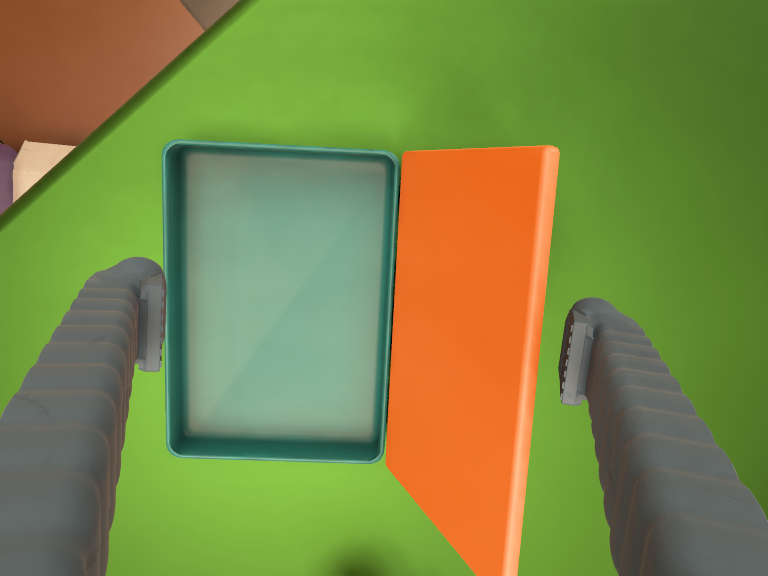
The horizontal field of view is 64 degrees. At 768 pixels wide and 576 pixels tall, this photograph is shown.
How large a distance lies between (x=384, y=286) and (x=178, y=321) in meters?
0.136

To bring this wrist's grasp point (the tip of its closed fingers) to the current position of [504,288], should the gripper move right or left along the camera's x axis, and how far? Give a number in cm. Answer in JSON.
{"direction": "right", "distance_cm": 6.0}

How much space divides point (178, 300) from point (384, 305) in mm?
133

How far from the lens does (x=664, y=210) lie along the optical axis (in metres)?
0.403

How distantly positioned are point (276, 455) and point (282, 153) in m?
0.194

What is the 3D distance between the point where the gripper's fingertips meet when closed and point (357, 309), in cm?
10.4

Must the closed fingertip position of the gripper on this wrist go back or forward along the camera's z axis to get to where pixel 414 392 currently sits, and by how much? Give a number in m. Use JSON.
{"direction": "forward", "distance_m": 0.047}

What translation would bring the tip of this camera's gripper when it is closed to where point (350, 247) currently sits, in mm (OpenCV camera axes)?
(-13, -44, 96)

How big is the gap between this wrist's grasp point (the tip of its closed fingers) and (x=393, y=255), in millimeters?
81

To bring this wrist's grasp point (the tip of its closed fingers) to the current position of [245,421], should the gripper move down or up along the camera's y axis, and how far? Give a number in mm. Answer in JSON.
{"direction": "down", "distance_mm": 73}

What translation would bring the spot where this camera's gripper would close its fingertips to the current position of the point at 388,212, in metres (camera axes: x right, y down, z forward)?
(0.011, -0.066, 0.090)

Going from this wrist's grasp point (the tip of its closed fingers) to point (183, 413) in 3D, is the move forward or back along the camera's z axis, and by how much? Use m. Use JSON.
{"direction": "forward", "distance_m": 0.111}

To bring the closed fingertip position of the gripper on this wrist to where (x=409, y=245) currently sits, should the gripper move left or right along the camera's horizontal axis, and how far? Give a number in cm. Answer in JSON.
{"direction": "right", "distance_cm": 2.3}

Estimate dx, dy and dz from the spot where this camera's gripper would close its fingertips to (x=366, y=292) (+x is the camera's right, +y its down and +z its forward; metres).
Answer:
(-0.003, -0.015, 0.102)

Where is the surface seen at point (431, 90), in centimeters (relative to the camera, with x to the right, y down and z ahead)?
(3.0, -12.4, 38.5)

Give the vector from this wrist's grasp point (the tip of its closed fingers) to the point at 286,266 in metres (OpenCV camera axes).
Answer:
(-0.055, -0.032, 0.097)

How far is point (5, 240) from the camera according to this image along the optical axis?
39.3cm

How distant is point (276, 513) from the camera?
1.425ft

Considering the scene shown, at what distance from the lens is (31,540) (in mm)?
86

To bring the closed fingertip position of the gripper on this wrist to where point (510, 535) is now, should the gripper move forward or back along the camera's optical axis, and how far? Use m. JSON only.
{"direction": "back", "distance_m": 0.039}
